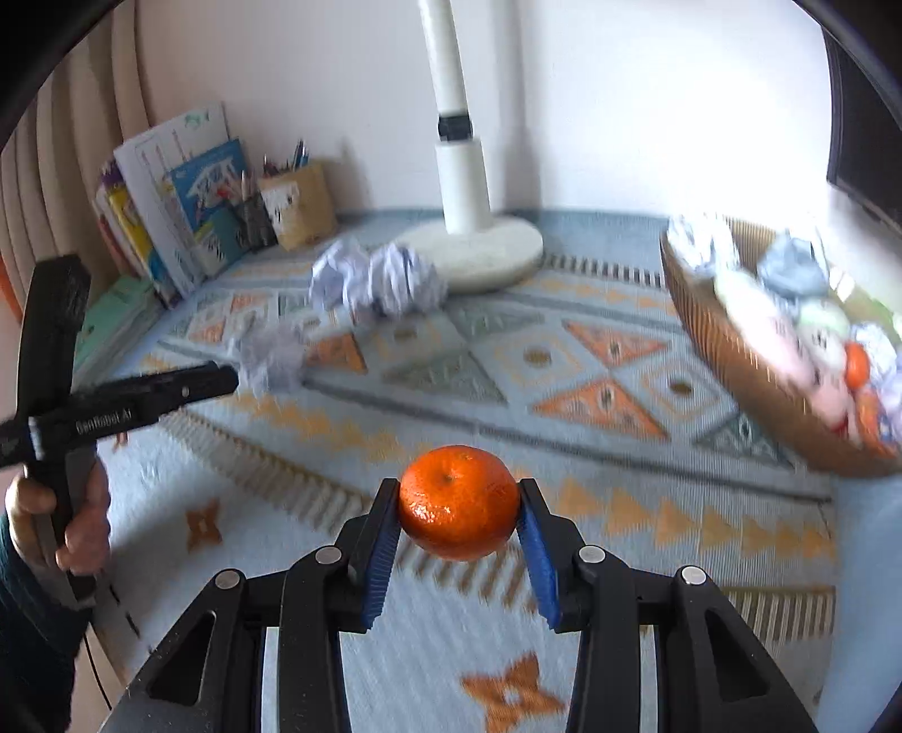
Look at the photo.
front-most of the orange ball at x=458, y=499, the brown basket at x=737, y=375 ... the orange ball
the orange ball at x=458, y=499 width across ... 36 mm
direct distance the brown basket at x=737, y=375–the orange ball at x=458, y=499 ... 146 mm
